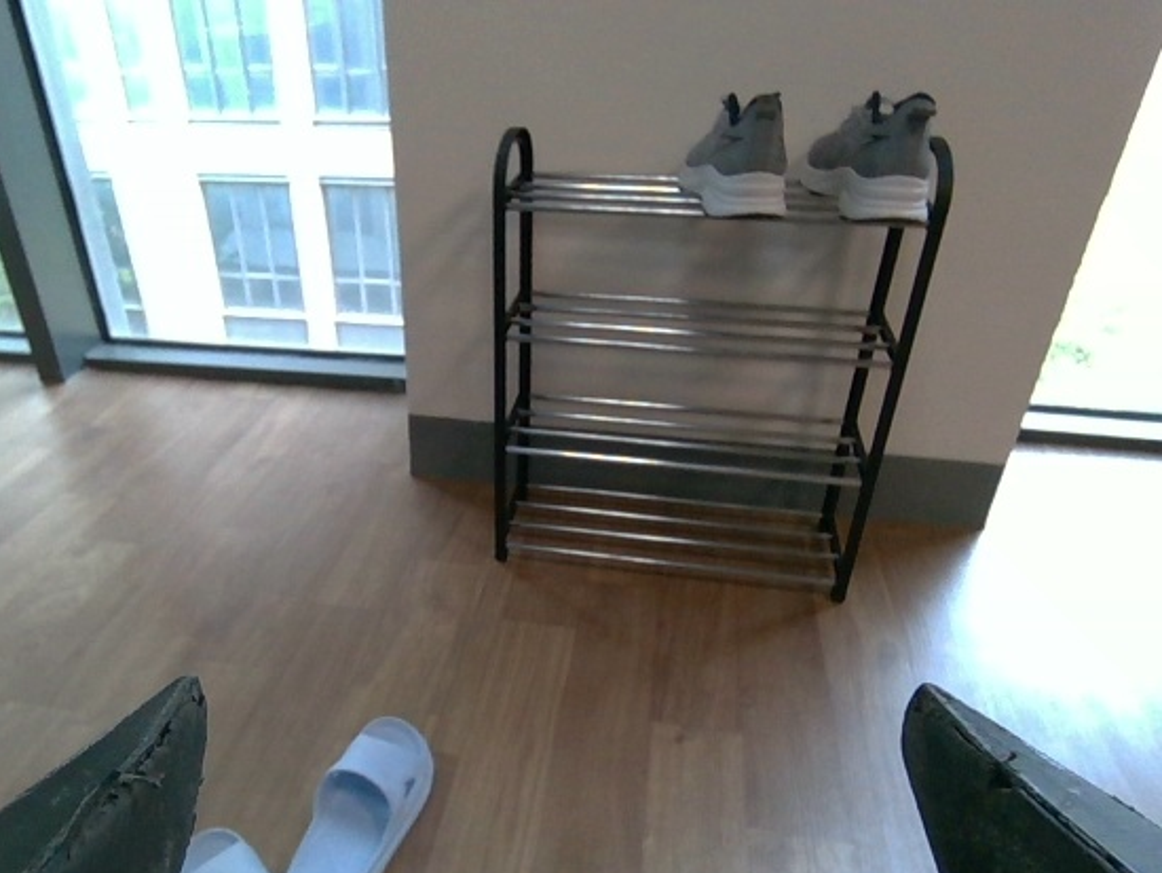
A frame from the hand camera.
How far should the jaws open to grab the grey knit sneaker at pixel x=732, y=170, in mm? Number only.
103
